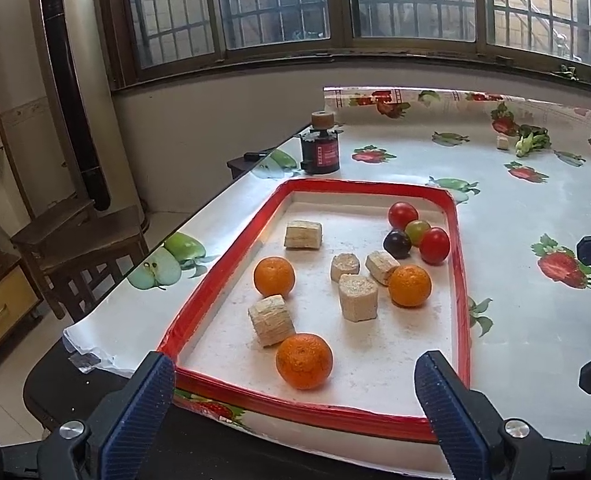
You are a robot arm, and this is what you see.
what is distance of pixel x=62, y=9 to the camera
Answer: Approx. 121.6 cm
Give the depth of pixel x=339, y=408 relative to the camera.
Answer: Approx. 17.5 cm
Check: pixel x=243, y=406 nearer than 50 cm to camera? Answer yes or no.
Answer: Yes
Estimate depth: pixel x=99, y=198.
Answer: Approx. 178.4 cm
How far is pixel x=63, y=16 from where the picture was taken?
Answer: Approx. 123.9 cm
